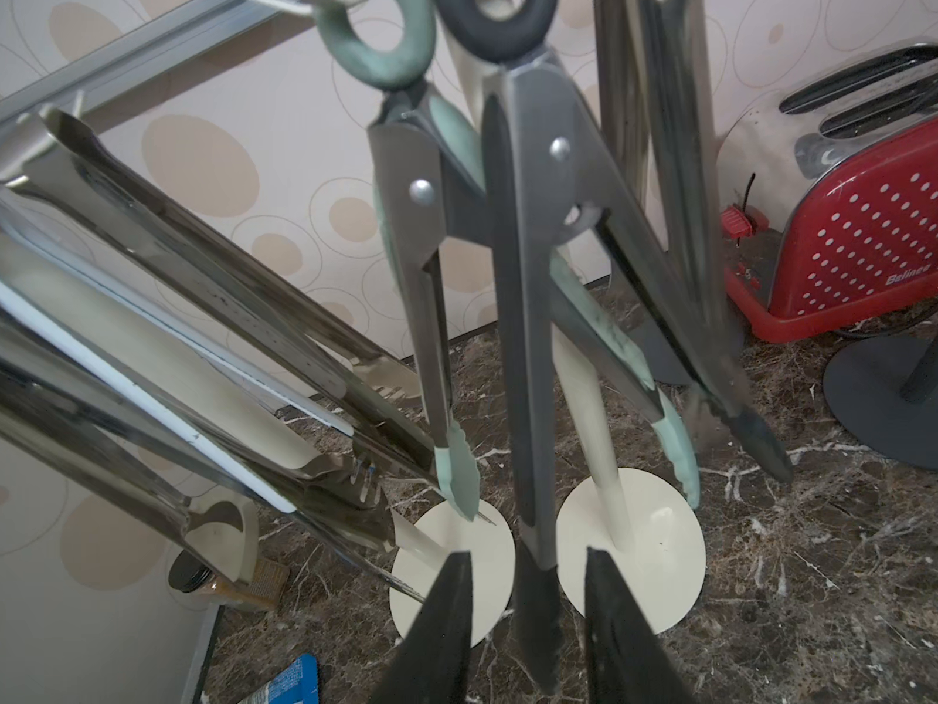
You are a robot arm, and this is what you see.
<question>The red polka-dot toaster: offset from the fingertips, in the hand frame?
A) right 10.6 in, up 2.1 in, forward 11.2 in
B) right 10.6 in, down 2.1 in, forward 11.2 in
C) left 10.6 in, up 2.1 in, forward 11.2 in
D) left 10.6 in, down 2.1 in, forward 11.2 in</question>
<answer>A</answer>
